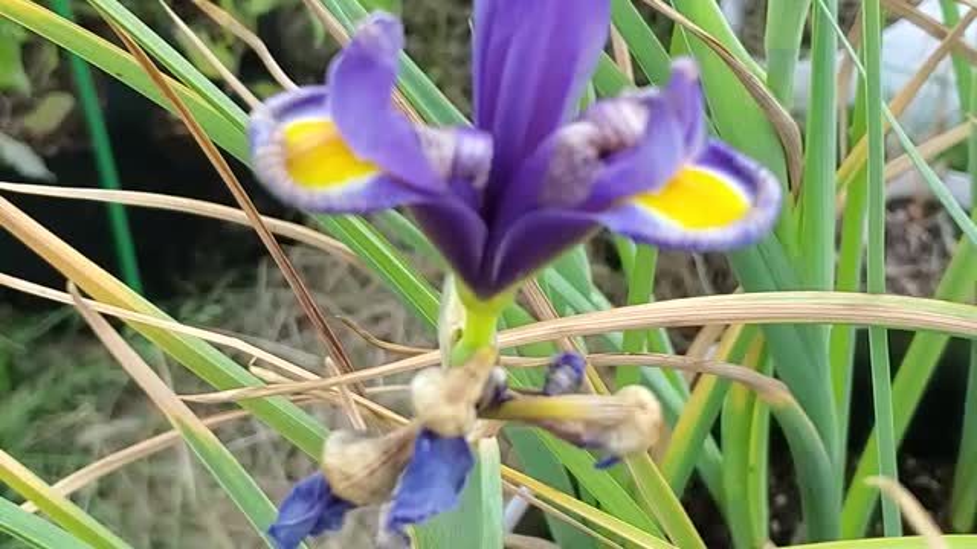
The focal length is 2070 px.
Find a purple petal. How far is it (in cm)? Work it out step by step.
Location: (600, 157)
Edges: (499, 208), (678, 121)
Size in pixels = √((678 - 499)² + (208 - 121)²) = 199 px
Physical size ≈ 3.3 cm
Distance = focal length × physical size / size in pixels = 2070 × 3.3 / 199 = 34.3 cm
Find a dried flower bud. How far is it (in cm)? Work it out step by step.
Location: (593, 418)
Edges: (489, 410), (661, 426)
Size in pixels = √((661 - 489)² + (426 - 410)²) = 173 px
Physical size ≈ 3.1 cm
Distance = focal length × physical size / size in pixels = 2070 × 3.1 / 173 = 37.1 cm
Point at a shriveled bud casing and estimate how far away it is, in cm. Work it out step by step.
Location: (367, 464)
Edges: (327, 479), (412, 446)
Size in pixels = √((412 - 327)² + (479 - 446)²) = 91 px
Physical size ≈ 1.7 cm
Distance = focal length × physical size / size in pixels = 2070 × 1.7 / 91 = 38.7 cm
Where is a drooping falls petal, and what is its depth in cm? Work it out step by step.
Location: (702, 205)
Edges: (605, 224), (779, 188)
Size in pixels = √((779 - 605)² + (224 - 188)²) = 178 px
Physical size ≈ 3.0 cm
Distance = focal length × physical size / size in pixels = 2070 × 3.0 / 178 = 34.9 cm
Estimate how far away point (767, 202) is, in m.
0.35
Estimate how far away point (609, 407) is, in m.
0.37
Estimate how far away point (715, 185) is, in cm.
35.8
